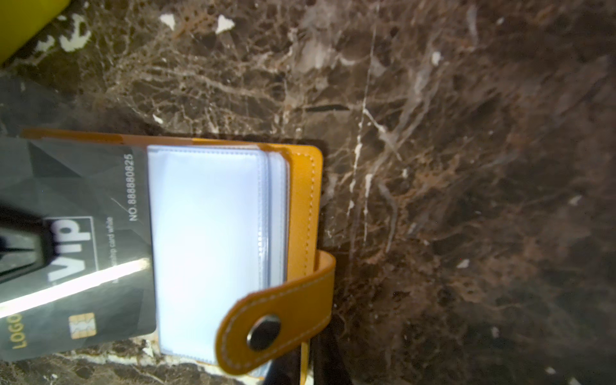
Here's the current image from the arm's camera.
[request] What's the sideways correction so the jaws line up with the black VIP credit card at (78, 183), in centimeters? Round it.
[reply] 9cm to the left.
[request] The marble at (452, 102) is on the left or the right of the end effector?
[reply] Right.
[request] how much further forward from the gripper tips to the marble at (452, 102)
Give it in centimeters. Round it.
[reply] 2cm.
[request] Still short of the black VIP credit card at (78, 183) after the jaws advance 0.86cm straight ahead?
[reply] Yes.
